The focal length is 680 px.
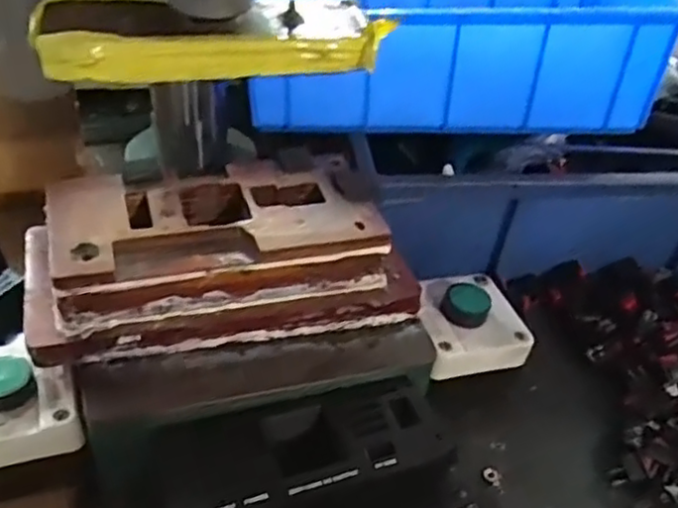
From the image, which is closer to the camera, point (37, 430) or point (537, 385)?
point (37, 430)

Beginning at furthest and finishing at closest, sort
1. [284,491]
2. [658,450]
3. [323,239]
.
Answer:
1. [658,450]
2. [323,239]
3. [284,491]

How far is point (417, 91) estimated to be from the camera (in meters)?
0.48

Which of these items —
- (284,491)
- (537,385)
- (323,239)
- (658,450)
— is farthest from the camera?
(537,385)

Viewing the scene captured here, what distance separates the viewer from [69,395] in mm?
338

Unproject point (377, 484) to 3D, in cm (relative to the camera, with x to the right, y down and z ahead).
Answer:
(1.8, 11.2, 32.0)

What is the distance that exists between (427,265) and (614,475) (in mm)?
192

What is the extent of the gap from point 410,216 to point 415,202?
1.4 cm

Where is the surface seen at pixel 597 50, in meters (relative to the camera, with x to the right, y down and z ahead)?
(0.164, -0.127, 0.460)

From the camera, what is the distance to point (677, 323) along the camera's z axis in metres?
0.48

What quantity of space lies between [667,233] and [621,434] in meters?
0.18

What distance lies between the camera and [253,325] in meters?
0.37

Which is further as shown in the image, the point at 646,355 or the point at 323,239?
the point at 646,355

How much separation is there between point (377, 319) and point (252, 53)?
0.524 feet

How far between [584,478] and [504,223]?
181 millimetres

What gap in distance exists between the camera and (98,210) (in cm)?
36.9

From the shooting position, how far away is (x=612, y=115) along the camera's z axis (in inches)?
19.12

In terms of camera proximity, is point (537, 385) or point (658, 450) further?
point (537, 385)

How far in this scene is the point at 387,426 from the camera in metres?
0.35

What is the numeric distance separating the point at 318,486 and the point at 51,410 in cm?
14.2

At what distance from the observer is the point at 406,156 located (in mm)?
538

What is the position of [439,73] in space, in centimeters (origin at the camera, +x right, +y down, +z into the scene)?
(6.5, -11.7, 46.8)

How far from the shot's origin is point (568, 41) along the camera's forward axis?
0.46 m
